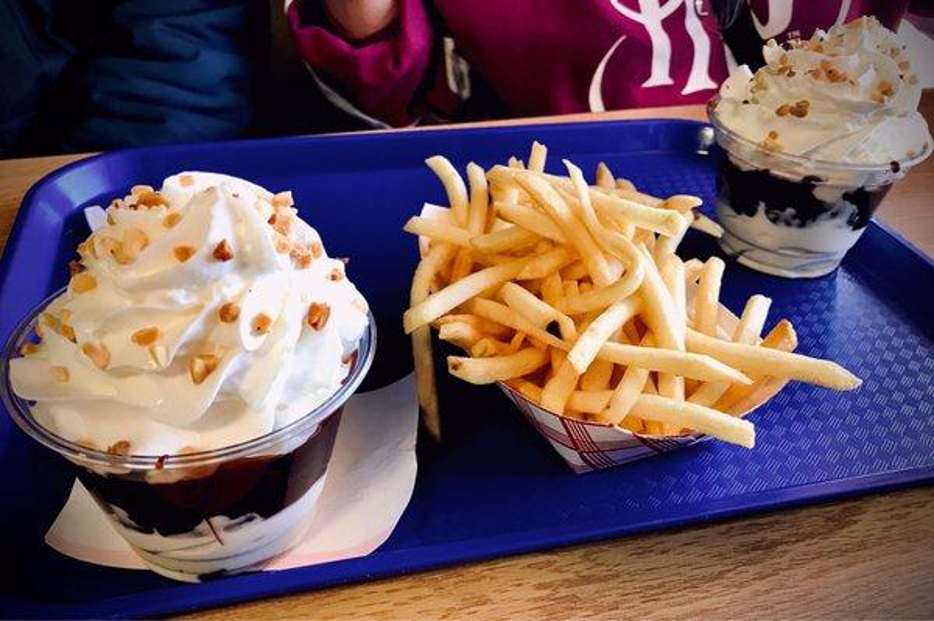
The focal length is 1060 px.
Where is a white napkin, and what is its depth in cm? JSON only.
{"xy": [341, 500], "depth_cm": 36.4}
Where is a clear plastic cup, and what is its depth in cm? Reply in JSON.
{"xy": [794, 204], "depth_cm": 47.8}
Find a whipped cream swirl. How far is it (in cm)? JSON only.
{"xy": [192, 322], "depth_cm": 31.0}
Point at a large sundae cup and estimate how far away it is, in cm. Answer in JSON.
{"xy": [814, 145], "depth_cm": 45.9}
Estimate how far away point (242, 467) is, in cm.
31.5
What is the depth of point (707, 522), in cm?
36.1
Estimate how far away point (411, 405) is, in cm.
39.8
